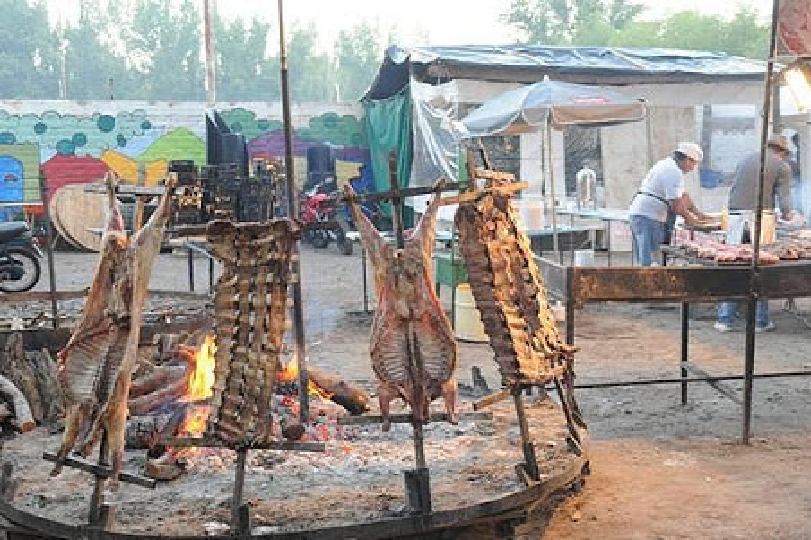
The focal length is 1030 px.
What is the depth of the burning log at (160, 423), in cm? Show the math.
Edge pixels: (125, 437), (184, 418)
Real span ≈ 37.6 cm
Apparent span = sqrt((184 - 125)^2 + (437 - 418)^2) = 62 px
Depth = focal length * real span / apparent span = 1030 * 37.6 / 62 = 624.6 cm
